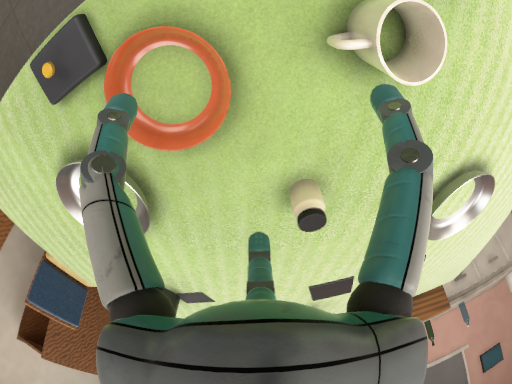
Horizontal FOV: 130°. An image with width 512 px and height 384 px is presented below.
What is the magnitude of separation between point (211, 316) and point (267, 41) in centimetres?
28.4

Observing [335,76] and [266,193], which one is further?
[266,193]

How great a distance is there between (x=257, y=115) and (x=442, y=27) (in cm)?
26.8

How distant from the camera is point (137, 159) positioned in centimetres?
34.3

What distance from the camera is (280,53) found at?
242 mm

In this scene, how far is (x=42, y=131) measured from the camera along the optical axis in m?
0.278

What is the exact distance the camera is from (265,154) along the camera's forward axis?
35.0 cm

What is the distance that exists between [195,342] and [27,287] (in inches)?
143.09

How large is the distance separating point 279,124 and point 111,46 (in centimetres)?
26.4

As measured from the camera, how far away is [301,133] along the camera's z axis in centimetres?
32.5

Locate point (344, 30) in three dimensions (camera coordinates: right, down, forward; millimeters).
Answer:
(110, -201, 216)

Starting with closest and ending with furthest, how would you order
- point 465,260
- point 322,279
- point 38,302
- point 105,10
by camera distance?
point 105,10 → point 322,279 → point 465,260 → point 38,302

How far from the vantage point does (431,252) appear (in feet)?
2.172

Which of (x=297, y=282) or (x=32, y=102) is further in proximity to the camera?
(x=297, y=282)

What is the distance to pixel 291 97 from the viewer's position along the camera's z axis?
0.284m

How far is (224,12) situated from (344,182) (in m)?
0.338

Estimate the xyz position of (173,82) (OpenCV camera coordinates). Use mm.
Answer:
(-109, -145, 261)

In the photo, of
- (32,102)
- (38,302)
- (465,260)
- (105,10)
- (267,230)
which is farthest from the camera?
(38,302)

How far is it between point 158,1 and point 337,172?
1.238 ft

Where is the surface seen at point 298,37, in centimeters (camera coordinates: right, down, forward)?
(5.2, -18.7, 22.7)

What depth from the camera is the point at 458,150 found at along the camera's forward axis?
34.0cm

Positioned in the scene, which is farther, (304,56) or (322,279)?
(322,279)

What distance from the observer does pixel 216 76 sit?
0.845 feet
